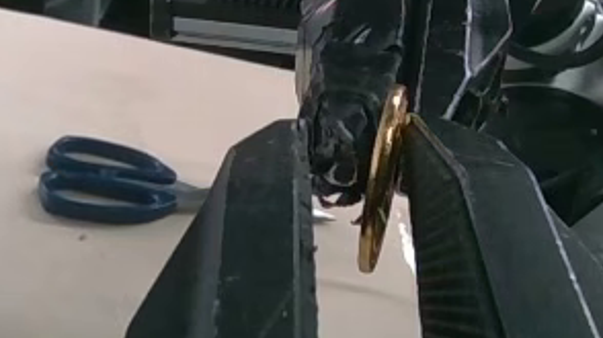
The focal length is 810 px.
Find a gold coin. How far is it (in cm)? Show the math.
Pixel: (382, 187)
Endpoints: (366, 273), (399, 87)
Size in the image = √((399 - 366)² + (273 - 87)²) = 189 px
Actual size ≈ 2.5 cm
Depth = focal length × actual size / size in the image = 810 × 2.5 / 189 = 10.7 cm
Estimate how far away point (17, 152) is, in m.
0.472
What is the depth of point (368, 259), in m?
0.107
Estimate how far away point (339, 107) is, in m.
0.104
